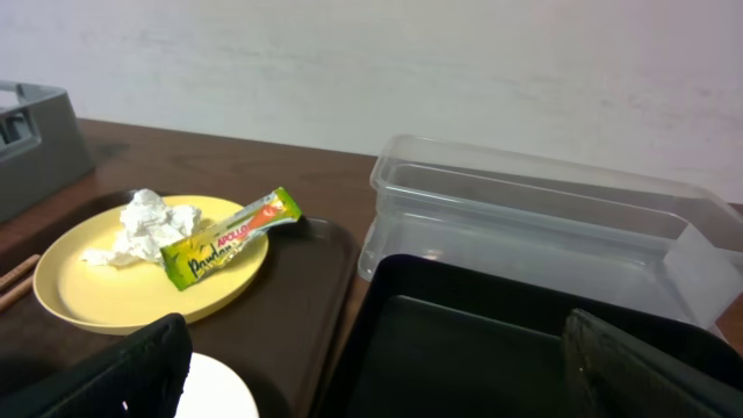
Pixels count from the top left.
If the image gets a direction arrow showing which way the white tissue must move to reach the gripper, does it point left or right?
right
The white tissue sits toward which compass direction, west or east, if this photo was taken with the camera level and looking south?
east
